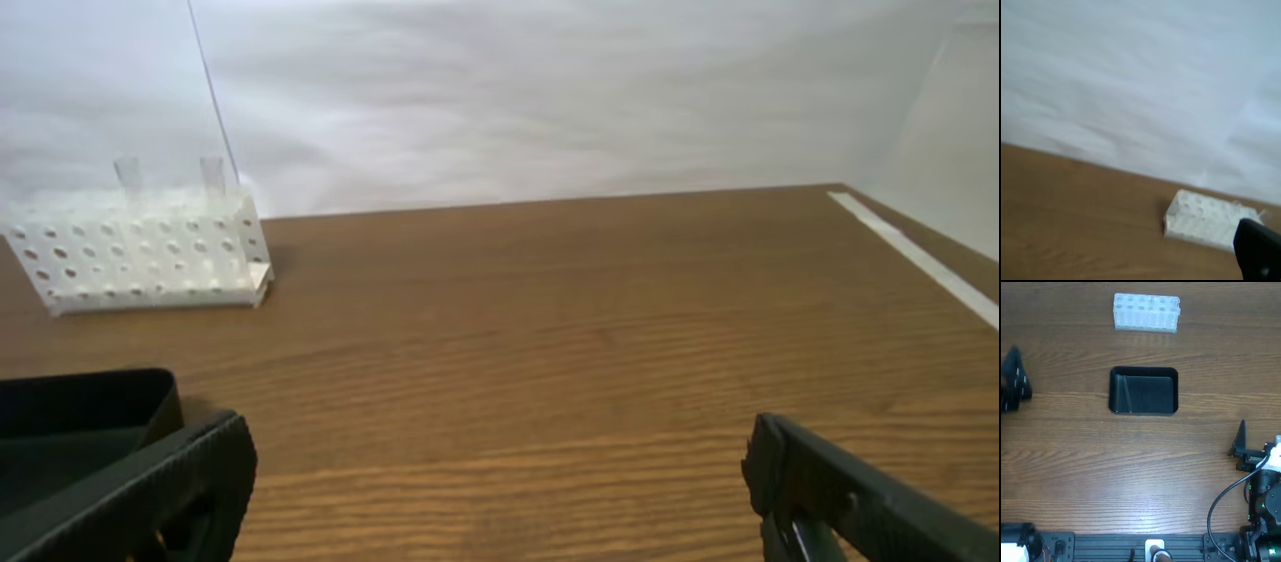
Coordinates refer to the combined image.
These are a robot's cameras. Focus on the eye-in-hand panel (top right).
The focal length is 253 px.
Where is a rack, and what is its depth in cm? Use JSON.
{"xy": [1208, 220], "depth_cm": 50.2}
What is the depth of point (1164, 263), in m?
0.487
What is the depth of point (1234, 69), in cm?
51.8
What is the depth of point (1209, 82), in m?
0.538
